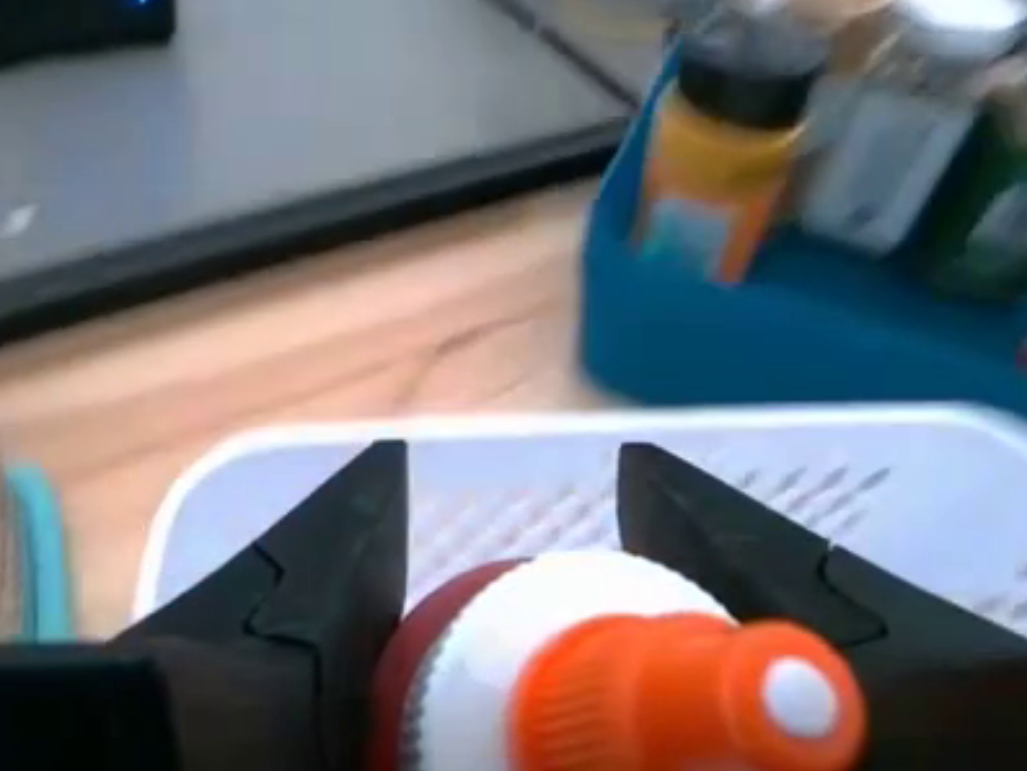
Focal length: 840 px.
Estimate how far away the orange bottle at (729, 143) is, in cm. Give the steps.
Real size ≈ 4.7 cm
Edge pixels: (655, 120), (793, 163)
Size in pixels = √((793 − 655)² + (163 − 120)²) = 145 px
Distance = focal length × real size ÷ size in pixels = 840 × 4.7 ÷ 145 = 27.2 cm
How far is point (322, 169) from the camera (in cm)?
183.2
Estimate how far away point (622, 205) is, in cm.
29.7
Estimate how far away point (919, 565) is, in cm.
19.4
